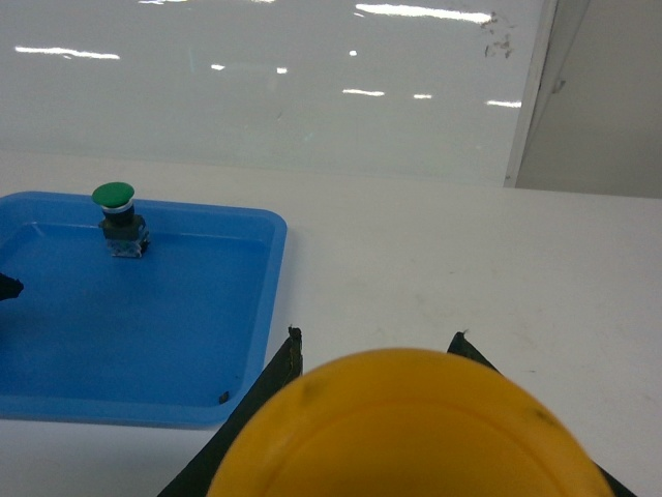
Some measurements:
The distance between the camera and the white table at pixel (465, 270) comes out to 0.49 m.
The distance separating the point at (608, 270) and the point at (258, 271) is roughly 0.43 m.
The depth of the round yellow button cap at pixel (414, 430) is 0.07 m.
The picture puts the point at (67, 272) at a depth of 0.42 m.
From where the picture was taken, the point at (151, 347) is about 0.36 m away.
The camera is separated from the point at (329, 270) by 0.46 m.
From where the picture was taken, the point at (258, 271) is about 0.45 m away.
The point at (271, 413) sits 0.07 m from the camera.
